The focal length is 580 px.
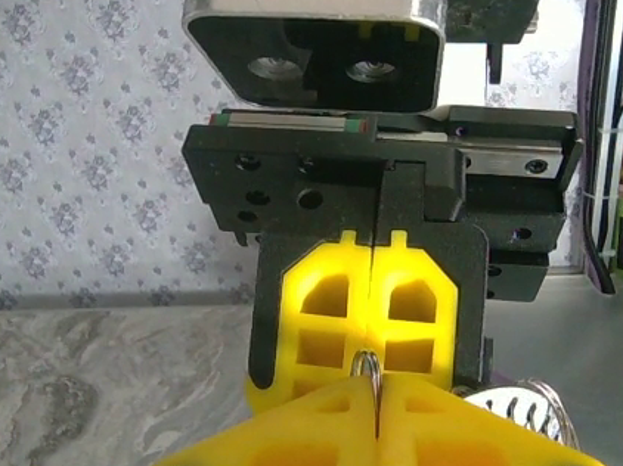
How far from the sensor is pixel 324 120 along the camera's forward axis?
146 millimetres

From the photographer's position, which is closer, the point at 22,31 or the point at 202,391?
the point at 202,391

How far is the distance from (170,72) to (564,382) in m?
0.58

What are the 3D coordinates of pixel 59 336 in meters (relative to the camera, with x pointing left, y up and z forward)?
(0.300, -0.123, 0.732)

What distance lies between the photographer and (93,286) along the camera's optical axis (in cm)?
87.0

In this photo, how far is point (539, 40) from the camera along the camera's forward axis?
26.39 inches

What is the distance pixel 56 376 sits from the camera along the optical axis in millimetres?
662

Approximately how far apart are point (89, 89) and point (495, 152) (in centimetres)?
70.7

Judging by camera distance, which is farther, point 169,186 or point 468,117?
point 169,186

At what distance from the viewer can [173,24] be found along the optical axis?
2.322ft

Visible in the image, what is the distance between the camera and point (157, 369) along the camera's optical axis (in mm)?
660

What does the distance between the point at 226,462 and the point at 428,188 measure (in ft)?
0.27

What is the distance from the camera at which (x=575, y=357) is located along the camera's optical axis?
613 mm

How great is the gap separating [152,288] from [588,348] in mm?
586

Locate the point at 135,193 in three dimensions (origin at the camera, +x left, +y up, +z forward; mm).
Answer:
(237, 54, 805)

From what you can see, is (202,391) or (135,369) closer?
(202,391)

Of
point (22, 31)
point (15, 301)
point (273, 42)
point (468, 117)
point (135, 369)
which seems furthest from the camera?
point (15, 301)

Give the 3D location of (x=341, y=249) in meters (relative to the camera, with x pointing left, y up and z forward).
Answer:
(-0.007, -0.004, 0.132)

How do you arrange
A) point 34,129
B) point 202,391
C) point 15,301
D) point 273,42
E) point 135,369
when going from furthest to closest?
point 15,301 → point 34,129 → point 135,369 → point 202,391 → point 273,42

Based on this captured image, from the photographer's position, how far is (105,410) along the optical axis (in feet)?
1.98

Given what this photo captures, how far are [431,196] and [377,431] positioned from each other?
6.9 cm

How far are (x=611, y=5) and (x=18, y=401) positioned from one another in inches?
30.39

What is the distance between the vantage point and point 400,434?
0.236ft
